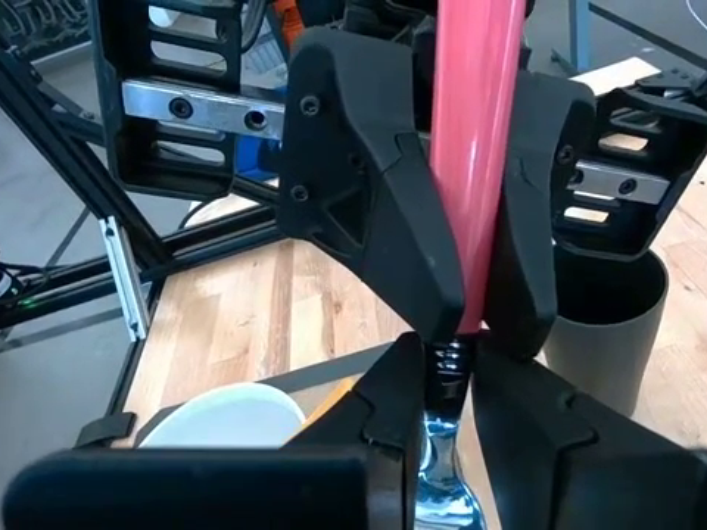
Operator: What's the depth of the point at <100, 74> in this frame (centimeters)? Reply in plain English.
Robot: 12.9 centimeters.
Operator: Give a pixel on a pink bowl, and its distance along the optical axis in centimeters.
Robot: I can't find the pink bowl in this picture.
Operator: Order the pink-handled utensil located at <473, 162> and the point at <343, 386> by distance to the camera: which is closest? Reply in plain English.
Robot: The pink-handled utensil located at <473, 162> is nearer the lens.
